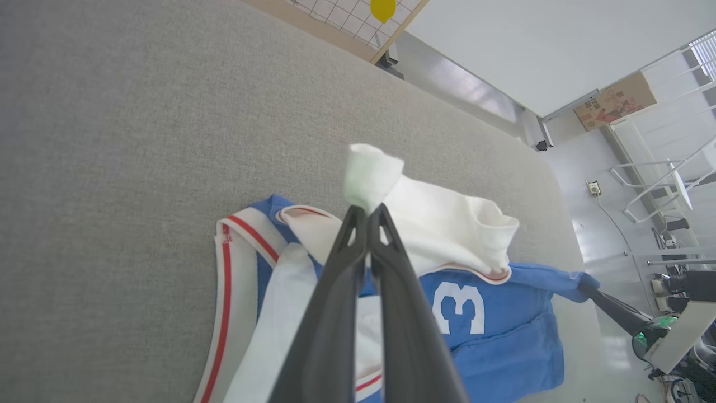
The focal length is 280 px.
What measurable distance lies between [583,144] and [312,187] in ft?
8.573

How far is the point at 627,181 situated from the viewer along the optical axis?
2.552 metres

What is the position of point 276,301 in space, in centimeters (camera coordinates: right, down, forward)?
(-5.3, 7.2, 17.7)

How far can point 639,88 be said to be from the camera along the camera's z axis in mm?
1864

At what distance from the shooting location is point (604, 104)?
205.1 centimetres

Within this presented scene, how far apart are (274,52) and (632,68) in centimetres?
170.1

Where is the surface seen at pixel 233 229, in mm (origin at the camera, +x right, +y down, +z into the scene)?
(-90, 28, 198)

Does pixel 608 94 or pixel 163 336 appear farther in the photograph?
pixel 608 94

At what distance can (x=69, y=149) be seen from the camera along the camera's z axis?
0.534 feet

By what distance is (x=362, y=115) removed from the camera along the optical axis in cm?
31.9

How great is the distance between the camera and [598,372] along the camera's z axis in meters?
0.457

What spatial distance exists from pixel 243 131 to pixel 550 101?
170.1 cm

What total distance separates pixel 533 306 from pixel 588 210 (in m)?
1.793

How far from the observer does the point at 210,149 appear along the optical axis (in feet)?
0.688

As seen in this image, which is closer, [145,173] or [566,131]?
[145,173]

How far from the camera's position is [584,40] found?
1.068m

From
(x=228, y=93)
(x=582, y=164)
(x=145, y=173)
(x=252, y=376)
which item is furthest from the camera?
(x=582, y=164)

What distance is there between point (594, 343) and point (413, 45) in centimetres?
115.8

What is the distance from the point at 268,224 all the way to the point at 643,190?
3.628m

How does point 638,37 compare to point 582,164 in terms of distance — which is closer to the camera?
point 638,37

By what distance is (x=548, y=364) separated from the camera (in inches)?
14.18

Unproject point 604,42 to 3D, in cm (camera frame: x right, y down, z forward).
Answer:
(103.4, -61.9, 107.5)

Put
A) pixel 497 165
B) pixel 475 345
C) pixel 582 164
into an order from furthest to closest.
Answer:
pixel 582 164
pixel 497 165
pixel 475 345
